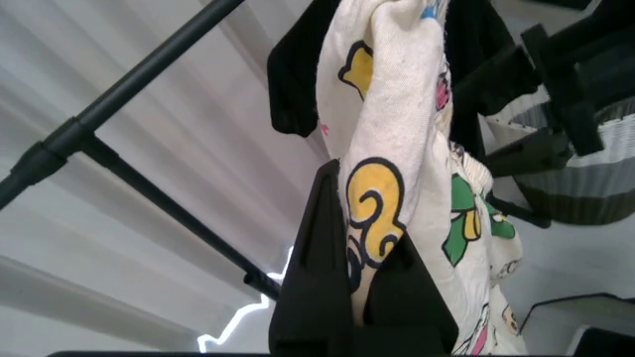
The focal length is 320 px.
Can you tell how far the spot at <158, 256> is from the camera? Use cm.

104.6 centimetres.

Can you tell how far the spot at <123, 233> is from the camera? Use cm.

94.1 centimetres.

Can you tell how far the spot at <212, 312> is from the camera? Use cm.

130.7 centimetres.

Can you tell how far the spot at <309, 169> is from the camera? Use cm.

133.0 centimetres.

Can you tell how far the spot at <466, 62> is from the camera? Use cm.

61.3 centimetres.

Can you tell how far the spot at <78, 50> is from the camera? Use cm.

65.9 centimetres.

